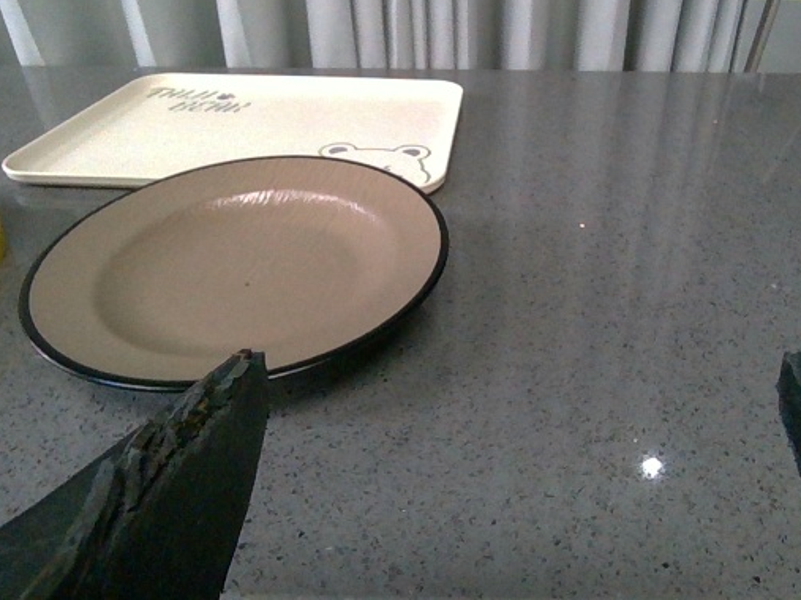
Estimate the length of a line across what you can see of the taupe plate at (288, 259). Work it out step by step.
Actual size ≈ 21.4 cm
Edge pixels: (21, 300), (446, 243)
Size in pixels = sqrt((446 - 21)^2 + (300 - 243)^2) = 429 px
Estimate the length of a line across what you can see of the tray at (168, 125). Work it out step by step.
Actual size ≈ 37.3 cm
Edge pixels: (55, 128), (453, 134)
Size in pixels = sqrt((453 - 55)^2 + (134 - 128)^2) = 398 px
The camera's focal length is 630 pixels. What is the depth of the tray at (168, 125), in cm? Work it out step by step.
Depth = focal length * actual size / size in pixels = 630 * 37.3 / 398 = 59.0 cm
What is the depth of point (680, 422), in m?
0.30
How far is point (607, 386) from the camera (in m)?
0.32
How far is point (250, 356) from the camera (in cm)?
9.3
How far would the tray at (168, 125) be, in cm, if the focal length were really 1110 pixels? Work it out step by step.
Depth = focal length * actual size / size in pixels = 1110 * 37.3 / 398 = 104.0 cm
